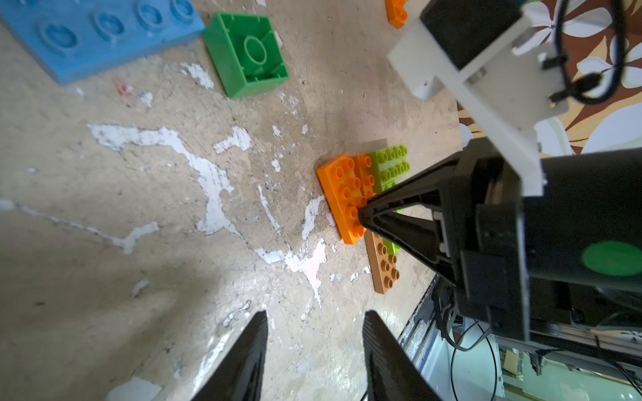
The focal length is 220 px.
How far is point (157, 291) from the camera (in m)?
0.098
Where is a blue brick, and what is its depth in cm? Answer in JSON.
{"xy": [93, 34], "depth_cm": 8.2}
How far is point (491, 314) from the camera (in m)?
0.102
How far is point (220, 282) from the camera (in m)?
0.118
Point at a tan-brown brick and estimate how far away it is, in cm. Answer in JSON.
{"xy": [385, 274], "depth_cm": 22.1}
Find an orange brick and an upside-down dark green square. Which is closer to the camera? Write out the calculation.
Orange brick: at (342, 194), depth ≈ 17.3 cm
Upside-down dark green square: at (248, 55), depth ≈ 11.5 cm
Compare the depths: 11.5 < 17.3
Closer to the camera: upside-down dark green square
